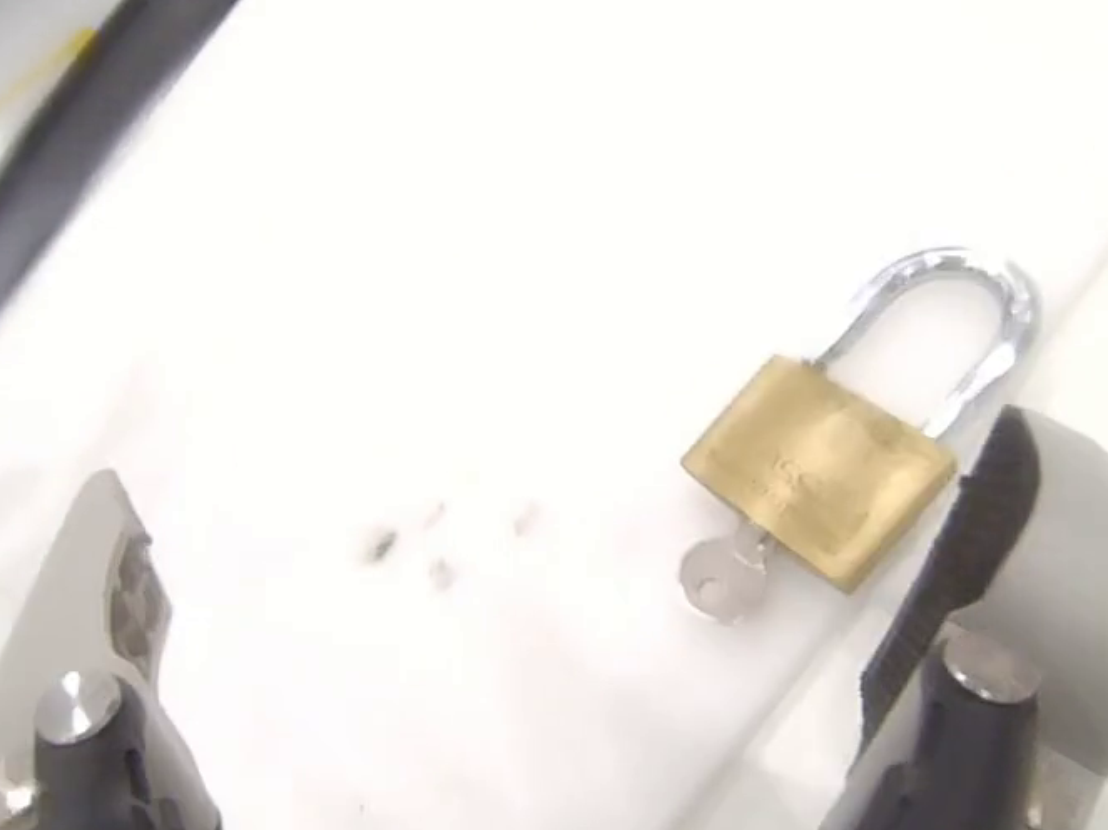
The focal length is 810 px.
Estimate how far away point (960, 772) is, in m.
0.061
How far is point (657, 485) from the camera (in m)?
0.197
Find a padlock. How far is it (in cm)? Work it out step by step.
Position in the image: (816, 468)
Opposite edges: (694, 606), (1004, 261)
Size in pixels = √((1004 − 694)² + (606 − 261)²) = 464 px
True size ≈ 10.3 cm
Distance = focal length × true size ÷ size in pixels = 810 × 10.3 ÷ 464 = 18.0 cm
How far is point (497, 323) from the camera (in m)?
0.248
